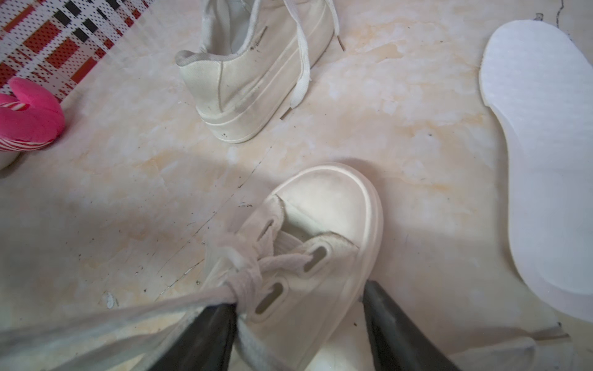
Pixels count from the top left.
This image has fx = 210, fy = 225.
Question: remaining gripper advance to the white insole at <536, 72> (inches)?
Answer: 5.7 inches.

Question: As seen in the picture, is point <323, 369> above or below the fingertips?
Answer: Below.

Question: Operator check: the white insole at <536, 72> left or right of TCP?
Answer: Right.

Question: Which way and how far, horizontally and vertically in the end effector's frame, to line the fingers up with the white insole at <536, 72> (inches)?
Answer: Right 8.3 inches and up 3.4 inches.

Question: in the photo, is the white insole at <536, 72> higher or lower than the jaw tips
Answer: Higher.

